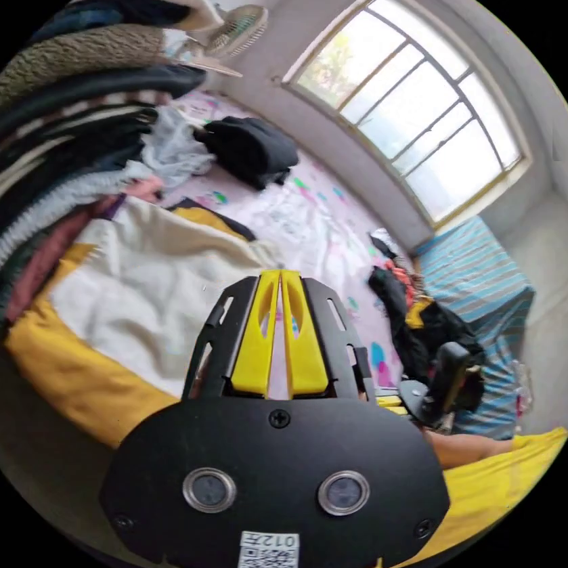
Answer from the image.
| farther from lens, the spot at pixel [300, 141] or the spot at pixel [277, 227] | the spot at pixel [300, 141] |
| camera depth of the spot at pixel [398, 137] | 2.34 m |
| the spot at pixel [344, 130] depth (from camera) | 2.28 m |
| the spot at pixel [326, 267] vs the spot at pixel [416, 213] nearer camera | the spot at pixel [326, 267] |
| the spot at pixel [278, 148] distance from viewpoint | 1.10 m |
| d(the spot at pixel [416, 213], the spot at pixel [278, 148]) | 3.05 m |
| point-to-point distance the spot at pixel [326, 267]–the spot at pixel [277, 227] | 0.39 m |
